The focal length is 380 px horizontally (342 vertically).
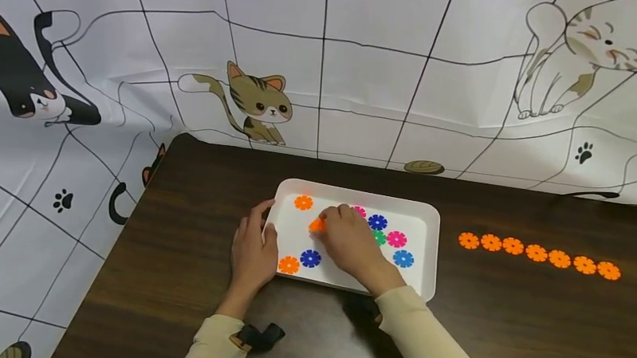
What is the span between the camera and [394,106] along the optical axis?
20.03 inches

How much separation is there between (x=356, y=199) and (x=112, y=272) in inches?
16.25

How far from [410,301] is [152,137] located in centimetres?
51.4

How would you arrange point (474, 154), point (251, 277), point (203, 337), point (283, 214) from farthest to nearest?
point (283, 214), point (474, 154), point (251, 277), point (203, 337)

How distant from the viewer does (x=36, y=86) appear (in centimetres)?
37.0

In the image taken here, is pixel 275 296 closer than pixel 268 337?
No

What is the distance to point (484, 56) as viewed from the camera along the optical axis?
0.44 m

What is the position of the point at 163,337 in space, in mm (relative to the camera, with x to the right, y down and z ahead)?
(-220, 248, 518)

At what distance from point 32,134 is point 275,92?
0.975 feet

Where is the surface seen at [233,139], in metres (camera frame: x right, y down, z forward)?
(-0.153, -0.079, 0.680)

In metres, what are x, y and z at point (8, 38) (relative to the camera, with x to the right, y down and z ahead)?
(-0.298, -0.150, 0.356)

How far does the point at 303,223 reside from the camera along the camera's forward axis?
64.7 centimetres

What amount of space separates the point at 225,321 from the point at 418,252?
0.33m

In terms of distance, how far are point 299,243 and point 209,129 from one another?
0.898 feet

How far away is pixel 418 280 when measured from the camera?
0.60m

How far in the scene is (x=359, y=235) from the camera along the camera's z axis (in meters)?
0.55

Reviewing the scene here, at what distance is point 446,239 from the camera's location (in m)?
0.66

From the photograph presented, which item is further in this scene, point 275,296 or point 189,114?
point 189,114

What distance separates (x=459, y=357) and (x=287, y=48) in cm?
43.7

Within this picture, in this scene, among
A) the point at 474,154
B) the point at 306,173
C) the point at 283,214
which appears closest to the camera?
the point at 474,154

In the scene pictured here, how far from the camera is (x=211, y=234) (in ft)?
2.04

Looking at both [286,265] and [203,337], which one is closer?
[203,337]

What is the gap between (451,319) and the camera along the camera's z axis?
58.5cm
